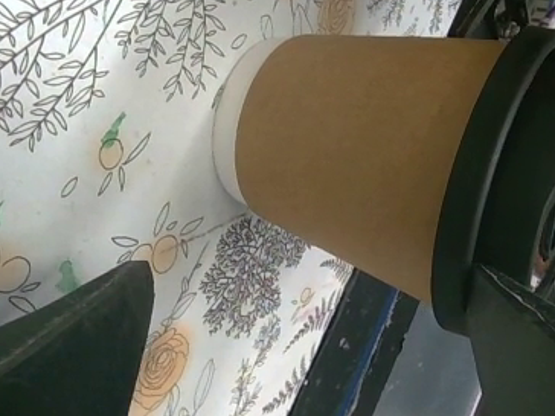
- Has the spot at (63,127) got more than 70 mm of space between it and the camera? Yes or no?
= yes
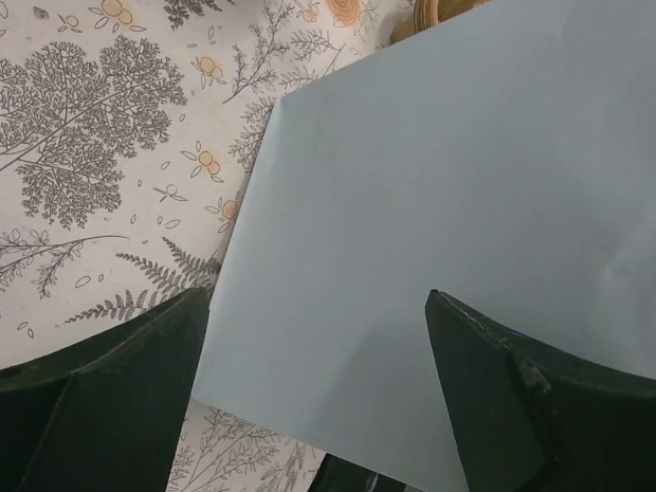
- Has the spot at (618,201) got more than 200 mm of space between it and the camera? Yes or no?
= no
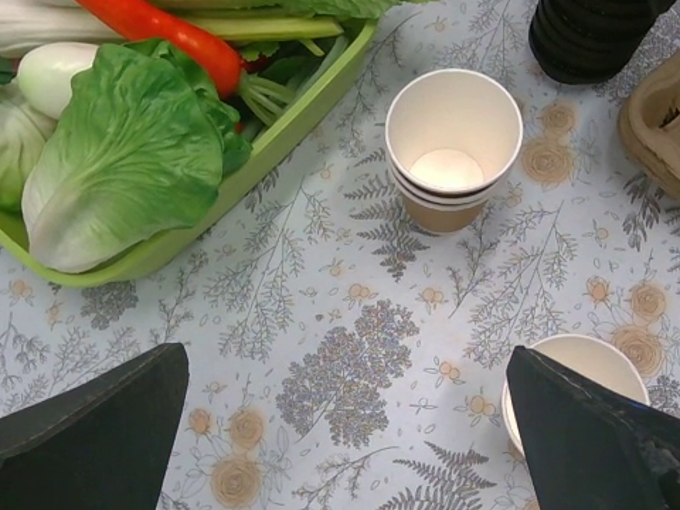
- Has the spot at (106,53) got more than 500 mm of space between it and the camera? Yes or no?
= no
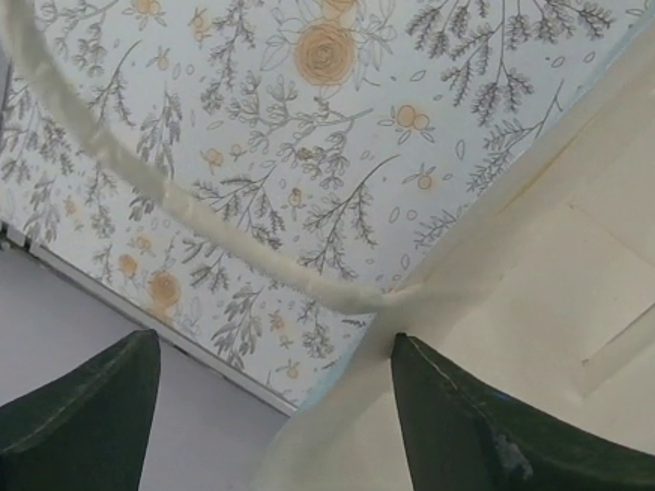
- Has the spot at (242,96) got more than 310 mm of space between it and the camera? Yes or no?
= yes
